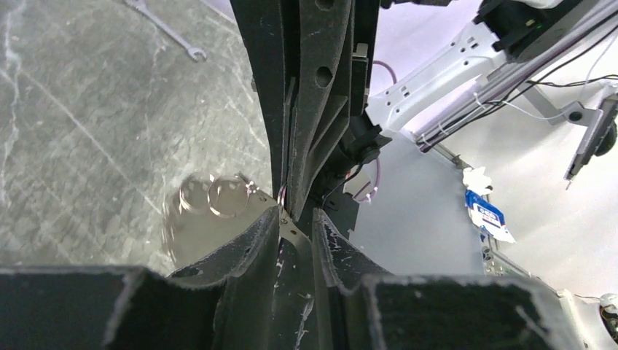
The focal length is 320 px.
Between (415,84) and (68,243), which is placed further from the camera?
(415,84)

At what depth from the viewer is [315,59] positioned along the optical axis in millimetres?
144

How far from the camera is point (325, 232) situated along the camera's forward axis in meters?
0.110

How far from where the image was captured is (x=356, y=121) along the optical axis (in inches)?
20.44

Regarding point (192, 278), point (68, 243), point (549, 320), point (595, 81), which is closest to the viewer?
point (549, 320)

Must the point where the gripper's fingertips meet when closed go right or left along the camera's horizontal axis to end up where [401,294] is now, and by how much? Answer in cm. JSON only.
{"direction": "right", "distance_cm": 1.6}

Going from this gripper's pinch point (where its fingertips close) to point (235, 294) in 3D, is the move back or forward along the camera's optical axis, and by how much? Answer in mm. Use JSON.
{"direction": "back", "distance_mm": 87}

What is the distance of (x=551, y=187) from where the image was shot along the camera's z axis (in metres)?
1.173

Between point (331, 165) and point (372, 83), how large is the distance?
0.328 meters

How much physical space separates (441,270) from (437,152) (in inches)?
14.84

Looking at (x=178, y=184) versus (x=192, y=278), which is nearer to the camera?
(x=192, y=278)

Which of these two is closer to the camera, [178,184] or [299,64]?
[299,64]

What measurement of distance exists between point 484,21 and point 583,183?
3.547 ft

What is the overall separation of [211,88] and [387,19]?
405 millimetres

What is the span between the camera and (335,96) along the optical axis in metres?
0.184

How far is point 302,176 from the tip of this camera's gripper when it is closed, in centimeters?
2.6

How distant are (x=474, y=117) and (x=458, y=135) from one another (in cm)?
27.3

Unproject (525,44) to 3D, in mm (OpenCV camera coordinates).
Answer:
(270, -165, 387)

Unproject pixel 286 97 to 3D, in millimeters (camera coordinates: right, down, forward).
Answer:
(-11, -40, 157)

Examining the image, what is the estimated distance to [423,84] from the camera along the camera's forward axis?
1.510ft

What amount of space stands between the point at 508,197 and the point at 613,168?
32.2 centimetres

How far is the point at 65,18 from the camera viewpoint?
1.560ft

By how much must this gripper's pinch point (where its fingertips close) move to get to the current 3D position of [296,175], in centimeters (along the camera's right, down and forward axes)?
(0.0, -1.8, 1.7)

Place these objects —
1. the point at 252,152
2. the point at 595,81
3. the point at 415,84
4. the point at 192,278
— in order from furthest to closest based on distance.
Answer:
1. the point at 595,81
2. the point at 252,152
3. the point at 415,84
4. the point at 192,278

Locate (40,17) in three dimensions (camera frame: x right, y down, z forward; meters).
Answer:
(-0.391, -0.233, 0.455)

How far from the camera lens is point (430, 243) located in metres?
0.677

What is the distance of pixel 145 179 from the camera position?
1.379 feet
